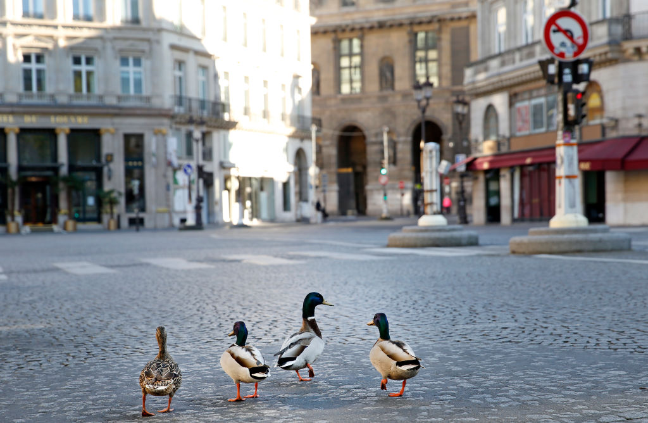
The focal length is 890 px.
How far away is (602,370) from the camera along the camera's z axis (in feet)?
18.5

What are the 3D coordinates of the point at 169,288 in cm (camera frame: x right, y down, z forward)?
(-209, 104, 1209)

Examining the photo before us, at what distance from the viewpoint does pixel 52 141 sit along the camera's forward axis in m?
49.1

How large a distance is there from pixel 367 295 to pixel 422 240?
35.1 ft

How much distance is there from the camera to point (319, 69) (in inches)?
3054

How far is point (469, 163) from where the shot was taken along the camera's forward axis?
42.8 metres

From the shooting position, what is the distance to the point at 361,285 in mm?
11859

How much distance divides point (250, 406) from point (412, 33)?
238ft

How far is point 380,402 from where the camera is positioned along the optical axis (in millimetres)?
4871

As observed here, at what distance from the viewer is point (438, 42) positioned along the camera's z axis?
74688mm

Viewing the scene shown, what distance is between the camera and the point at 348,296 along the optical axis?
34.5 feet

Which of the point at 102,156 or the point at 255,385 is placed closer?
the point at 255,385

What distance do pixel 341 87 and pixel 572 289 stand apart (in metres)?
67.8

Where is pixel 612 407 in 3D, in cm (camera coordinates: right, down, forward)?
(149, 101, 461)

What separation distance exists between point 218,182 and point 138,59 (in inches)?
350

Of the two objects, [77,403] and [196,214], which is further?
[196,214]

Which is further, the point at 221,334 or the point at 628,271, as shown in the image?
the point at 628,271

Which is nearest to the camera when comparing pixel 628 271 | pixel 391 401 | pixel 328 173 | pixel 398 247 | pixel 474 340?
pixel 391 401

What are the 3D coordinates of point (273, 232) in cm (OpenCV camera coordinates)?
(-207, 86, 3634)

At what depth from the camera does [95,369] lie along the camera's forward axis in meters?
6.16

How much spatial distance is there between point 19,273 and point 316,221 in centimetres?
3963

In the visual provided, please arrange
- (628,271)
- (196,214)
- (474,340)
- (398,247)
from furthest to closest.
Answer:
1. (196,214)
2. (398,247)
3. (628,271)
4. (474,340)

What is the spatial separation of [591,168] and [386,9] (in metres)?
46.3
